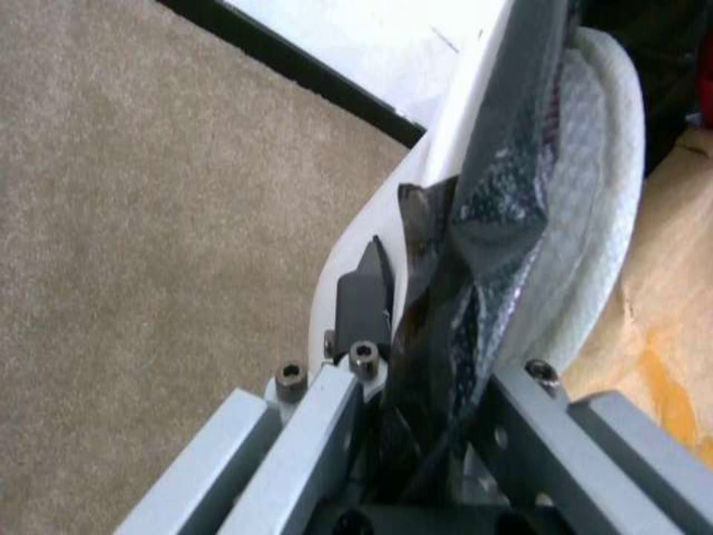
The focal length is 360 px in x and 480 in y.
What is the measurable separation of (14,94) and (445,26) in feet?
1.932

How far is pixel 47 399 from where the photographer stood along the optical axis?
1.143 feet

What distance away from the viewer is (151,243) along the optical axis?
44.5 centimetres

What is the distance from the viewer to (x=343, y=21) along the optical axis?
586mm

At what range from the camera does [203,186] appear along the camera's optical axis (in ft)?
1.659

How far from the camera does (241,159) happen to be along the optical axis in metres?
0.555

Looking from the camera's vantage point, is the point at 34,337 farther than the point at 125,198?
No

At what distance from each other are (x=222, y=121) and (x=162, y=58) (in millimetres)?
102

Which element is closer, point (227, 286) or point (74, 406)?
point (74, 406)

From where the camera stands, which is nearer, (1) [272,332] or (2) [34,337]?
(2) [34,337]

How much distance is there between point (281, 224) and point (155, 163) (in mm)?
182

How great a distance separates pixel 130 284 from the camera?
1.374ft

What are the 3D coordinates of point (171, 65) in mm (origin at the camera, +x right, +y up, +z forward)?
(-270, 218, 526)

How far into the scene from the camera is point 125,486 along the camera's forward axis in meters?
0.365

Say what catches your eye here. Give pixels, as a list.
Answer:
- bin wall (356, 224)
- slipper (595, 224)

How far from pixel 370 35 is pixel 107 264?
46.6cm

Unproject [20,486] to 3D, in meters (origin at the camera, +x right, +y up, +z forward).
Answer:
(-0.303, -0.150, 0.323)

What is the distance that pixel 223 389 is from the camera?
448 millimetres
